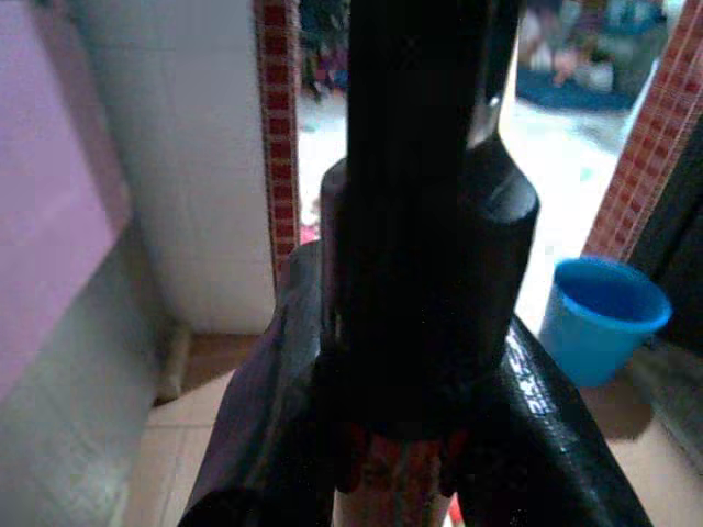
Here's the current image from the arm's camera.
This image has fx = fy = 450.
In camera coordinates, the spot at pixel (x=56, y=141) has a depth of 22.8 inches.
The photo places the spot at pixel (x=115, y=482) at a depth of 30.7 inches.
The camera sees the spot at pixel (x=188, y=199) at a depth of 36.8 inches.
From the viewpoint, the spot at pixel (x=1, y=346) is farther than the spot at pixel (x=522, y=367) by approximately 15.8 inches.
The camera depth at the spot at pixel (x=18, y=324) is 19.3 inches.
